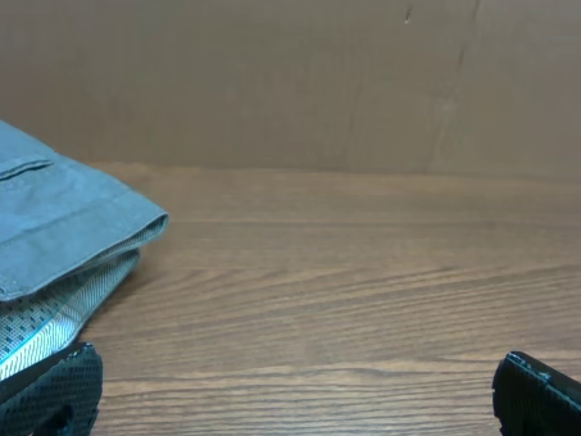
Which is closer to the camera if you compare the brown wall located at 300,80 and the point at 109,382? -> point at 109,382
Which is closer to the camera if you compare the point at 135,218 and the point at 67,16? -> point at 135,218
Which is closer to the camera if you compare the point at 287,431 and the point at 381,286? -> point at 287,431
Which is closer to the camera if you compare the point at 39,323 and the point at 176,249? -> point at 39,323
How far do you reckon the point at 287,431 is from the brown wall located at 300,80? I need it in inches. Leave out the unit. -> 17.5
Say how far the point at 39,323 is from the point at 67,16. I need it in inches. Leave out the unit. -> 15.3
